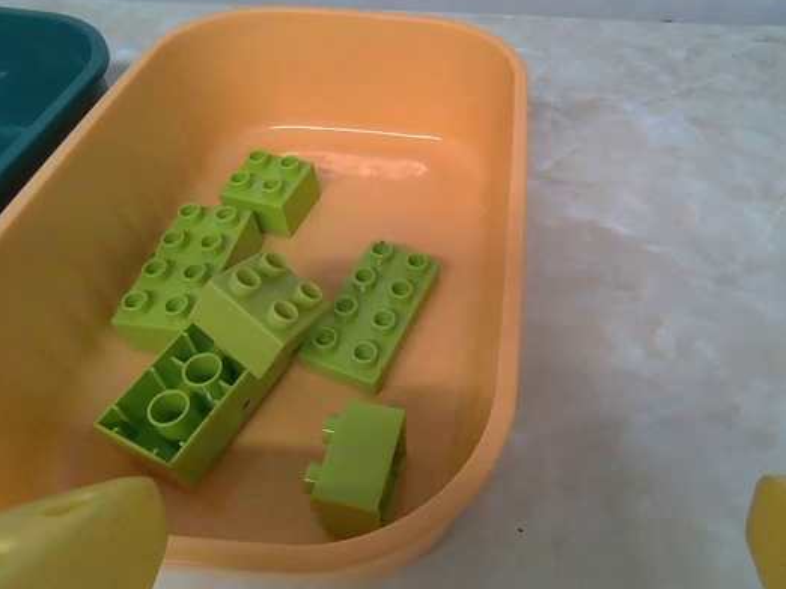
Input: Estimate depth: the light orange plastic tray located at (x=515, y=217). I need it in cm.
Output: 19 centimetres
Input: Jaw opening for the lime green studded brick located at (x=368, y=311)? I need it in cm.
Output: 3 centimetres
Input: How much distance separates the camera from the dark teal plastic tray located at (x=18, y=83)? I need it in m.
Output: 0.29 metres
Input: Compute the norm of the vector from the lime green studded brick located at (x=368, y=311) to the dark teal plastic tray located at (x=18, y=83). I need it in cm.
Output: 22 centimetres
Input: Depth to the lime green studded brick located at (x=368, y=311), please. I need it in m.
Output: 0.23 metres
